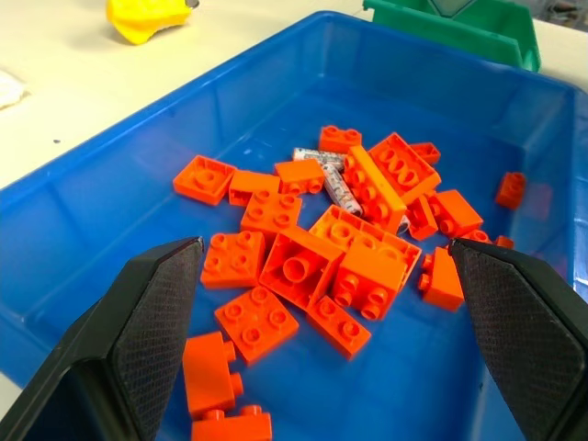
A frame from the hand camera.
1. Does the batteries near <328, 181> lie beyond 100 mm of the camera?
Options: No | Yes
Yes
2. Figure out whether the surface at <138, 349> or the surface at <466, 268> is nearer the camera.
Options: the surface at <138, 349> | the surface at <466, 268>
the surface at <138, 349>
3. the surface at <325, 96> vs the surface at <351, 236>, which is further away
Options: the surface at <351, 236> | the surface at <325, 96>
the surface at <325, 96>
